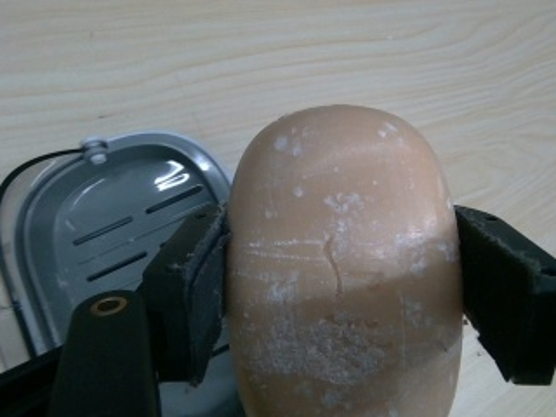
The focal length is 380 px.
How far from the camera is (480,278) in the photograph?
0.079 m

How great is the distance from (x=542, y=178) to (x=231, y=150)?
0.254 m

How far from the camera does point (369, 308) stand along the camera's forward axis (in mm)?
77

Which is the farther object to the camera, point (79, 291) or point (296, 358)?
point (79, 291)

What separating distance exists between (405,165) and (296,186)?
0.026 meters

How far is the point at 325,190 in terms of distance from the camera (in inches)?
3.23

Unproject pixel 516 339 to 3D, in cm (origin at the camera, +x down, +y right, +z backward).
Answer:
(2.5, 4.5, -6.8)

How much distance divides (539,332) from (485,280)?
0.58 inches

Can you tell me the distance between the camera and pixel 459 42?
0.314m

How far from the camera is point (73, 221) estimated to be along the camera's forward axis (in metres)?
0.165

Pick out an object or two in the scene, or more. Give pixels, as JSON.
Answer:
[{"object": "grey metal soap dish", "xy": [105, 226]}]

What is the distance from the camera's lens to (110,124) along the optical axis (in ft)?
0.689

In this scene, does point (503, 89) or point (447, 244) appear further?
point (503, 89)

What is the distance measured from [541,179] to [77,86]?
337 millimetres

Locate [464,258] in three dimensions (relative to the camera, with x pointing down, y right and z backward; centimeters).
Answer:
(1.2, 4.4, -8.6)

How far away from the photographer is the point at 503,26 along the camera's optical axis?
1.113ft

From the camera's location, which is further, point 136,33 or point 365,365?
point 136,33

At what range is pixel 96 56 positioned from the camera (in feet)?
0.721
